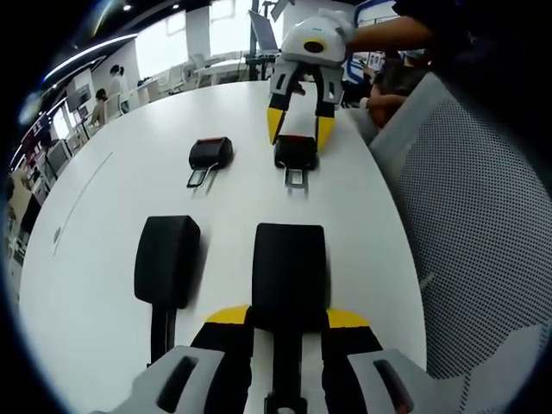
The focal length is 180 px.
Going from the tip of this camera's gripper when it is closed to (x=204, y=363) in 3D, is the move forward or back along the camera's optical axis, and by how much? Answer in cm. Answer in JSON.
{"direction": "back", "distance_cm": 6.9}

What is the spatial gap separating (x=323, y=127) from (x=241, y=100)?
0.288 meters

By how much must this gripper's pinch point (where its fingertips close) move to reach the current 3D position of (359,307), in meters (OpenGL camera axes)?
(0.056, -0.011, -0.011)

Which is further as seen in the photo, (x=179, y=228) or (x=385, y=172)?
(x=385, y=172)

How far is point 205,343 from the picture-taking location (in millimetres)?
61

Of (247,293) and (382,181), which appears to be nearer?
(247,293)

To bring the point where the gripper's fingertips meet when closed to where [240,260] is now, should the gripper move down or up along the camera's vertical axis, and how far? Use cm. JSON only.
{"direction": "up", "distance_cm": 2.5}

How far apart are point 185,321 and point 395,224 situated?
22.2 centimetres

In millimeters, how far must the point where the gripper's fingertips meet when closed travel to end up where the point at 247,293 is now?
36

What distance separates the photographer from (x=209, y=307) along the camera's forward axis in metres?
0.123

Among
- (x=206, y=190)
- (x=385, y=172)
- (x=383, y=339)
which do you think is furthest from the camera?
(x=385, y=172)

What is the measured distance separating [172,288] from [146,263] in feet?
0.106

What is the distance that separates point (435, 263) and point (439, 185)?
94 millimetres

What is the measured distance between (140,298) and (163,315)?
2.4 centimetres

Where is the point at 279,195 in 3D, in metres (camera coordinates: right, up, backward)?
(-0.006, 0.026, -0.189)

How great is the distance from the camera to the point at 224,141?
0.209 metres

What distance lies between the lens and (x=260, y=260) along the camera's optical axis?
4.65 inches

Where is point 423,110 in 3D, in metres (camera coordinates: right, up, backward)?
(0.191, 0.151, -0.163)

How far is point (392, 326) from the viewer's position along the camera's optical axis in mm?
115

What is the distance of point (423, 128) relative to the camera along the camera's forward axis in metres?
0.174

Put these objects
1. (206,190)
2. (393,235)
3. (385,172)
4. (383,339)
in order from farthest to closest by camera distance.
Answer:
(385,172) > (206,190) > (393,235) > (383,339)

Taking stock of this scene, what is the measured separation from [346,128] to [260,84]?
407 mm

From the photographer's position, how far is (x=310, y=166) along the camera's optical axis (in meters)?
0.211

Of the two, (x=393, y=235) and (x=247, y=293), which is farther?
(x=393, y=235)

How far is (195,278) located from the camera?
135mm

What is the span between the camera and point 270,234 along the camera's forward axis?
0.416ft

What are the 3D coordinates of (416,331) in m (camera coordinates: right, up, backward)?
(0.117, -0.099, -0.109)
